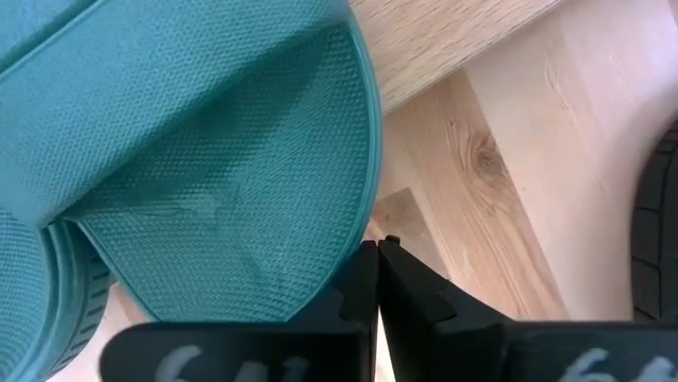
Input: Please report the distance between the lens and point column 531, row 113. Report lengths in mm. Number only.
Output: 157
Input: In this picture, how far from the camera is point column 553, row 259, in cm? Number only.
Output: 16.4
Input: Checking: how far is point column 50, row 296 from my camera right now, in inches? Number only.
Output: 3.9
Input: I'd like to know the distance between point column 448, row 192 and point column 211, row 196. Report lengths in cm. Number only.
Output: 10.8
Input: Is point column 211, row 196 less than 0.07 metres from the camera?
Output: No.
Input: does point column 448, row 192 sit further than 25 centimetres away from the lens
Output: No.
